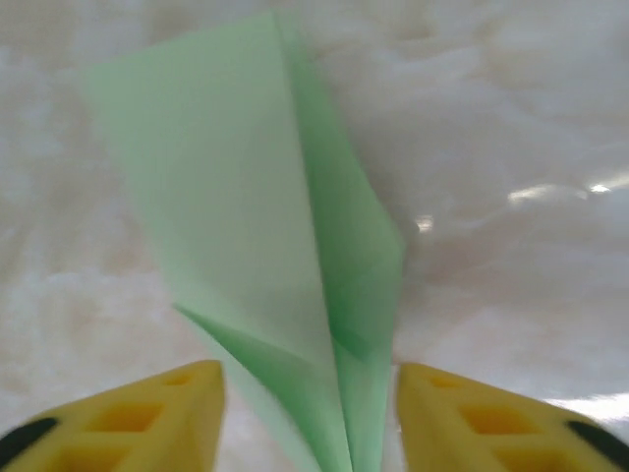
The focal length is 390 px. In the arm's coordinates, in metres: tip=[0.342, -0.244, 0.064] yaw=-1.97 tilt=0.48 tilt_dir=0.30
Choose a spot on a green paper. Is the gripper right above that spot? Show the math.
Green paper: pixel (278, 246)
Spot straight below the gripper: (353, 325)
Error right in the picture: about -0.027 m
Error up in the picture: about 0.026 m
Picture right, in the arm's axes = (cos(yaw), sin(yaw)) = (cos(-1.97), sin(-1.97)) = (-0.389, -0.921)
Picture up, in the arm's axes = (-sin(yaw), cos(yaw)) = (0.921, -0.389)
Move = error right * picture right + error up * picture up = -0.027 * (-0.389, -0.921) + 0.026 * (0.921, -0.389) = (0.034, 0.015) m
Goal = tip + move = (0.342, -0.244) + (0.034, 0.015) = (0.376, -0.229) m
Length of the move = sqrt(0.034^2 + 0.015^2) = 0.037 m
Lined up (within 0.02 m)? 0.037 >= 0.02, so no
